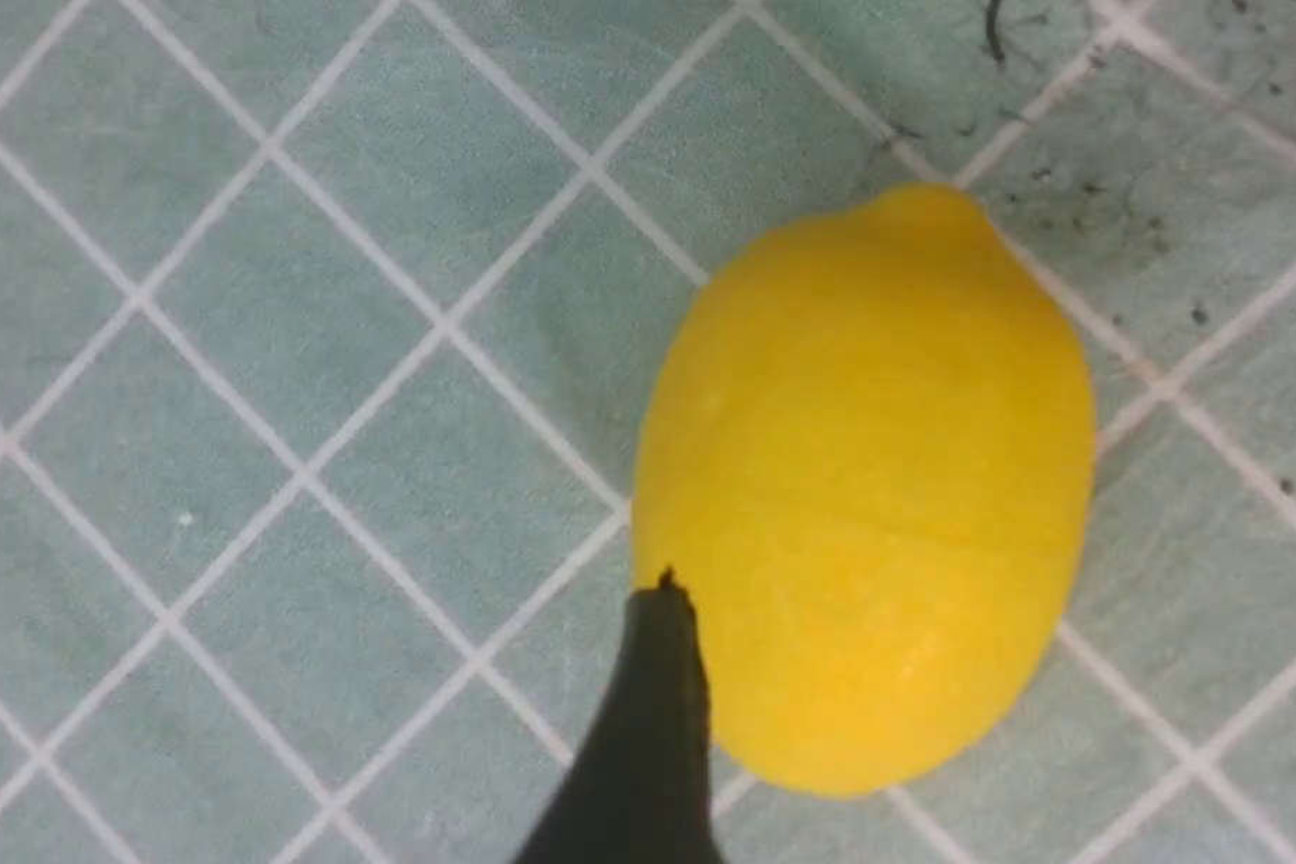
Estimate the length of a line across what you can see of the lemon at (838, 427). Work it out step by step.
Real span: about 7.5 cm
Edges: (748, 247), (990, 728)
Span in pixels = sqrt((990 - 748)^2 + (728 - 247)^2) = 538 px
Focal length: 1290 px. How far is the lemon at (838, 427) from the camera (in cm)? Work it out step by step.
Depth = focal length * real span / span in pixels = 1290 * 7.5 / 538 = 18.0 cm
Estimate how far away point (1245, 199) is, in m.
0.212
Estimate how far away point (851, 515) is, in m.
0.166
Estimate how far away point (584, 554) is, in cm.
23.5
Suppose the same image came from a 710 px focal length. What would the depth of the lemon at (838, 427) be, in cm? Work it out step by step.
Depth = focal length * real span / span in pixels = 710 * 7.5 / 538 = 9.9 cm
